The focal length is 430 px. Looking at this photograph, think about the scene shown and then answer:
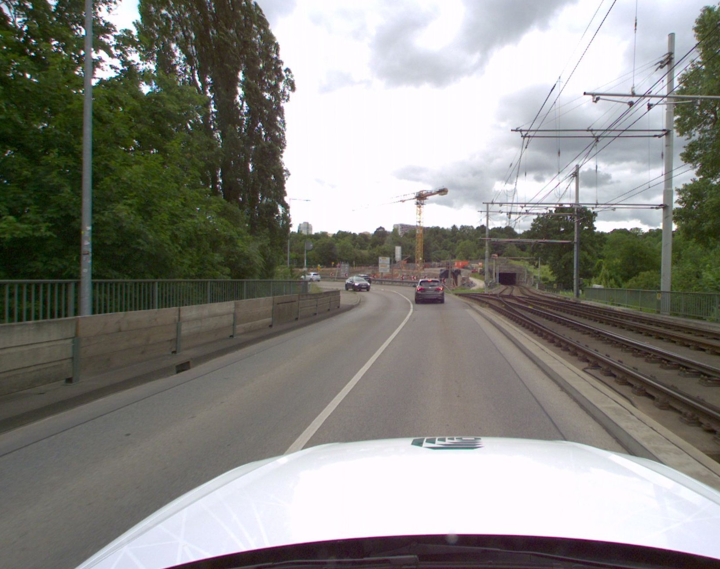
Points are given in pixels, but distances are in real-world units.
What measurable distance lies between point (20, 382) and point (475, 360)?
622 centimetres

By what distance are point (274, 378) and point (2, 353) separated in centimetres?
301

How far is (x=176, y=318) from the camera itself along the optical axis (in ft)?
27.4

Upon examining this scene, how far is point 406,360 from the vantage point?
26.1ft

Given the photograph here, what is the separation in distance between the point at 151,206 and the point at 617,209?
1834 cm

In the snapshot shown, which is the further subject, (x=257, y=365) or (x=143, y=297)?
(x=143, y=297)

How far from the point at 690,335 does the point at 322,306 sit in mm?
12489

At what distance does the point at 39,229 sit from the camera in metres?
9.59

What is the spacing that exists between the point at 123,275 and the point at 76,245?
1.29 meters

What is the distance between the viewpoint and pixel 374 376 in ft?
22.8

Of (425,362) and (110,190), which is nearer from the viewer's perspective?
(425,362)

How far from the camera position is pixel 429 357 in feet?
26.9

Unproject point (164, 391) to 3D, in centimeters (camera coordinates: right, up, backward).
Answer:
(-254, -143, -643)

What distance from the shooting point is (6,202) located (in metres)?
10.0

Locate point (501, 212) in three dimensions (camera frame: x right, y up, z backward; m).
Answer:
(11.82, 5.84, -33.70)

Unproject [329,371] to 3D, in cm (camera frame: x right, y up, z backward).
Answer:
(-43, -142, -731)

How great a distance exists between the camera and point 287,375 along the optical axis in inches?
281

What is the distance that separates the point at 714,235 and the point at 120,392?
38.8 m

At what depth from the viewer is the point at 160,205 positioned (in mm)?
12671

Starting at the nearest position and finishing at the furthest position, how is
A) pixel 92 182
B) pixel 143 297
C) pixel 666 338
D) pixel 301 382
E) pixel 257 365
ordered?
pixel 301 382, pixel 257 365, pixel 666 338, pixel 92 182, pixel 143 297

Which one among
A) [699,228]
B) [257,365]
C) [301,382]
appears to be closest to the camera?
[301,382]

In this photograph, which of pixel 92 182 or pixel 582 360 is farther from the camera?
pixel 92 182

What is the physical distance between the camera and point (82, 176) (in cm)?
954
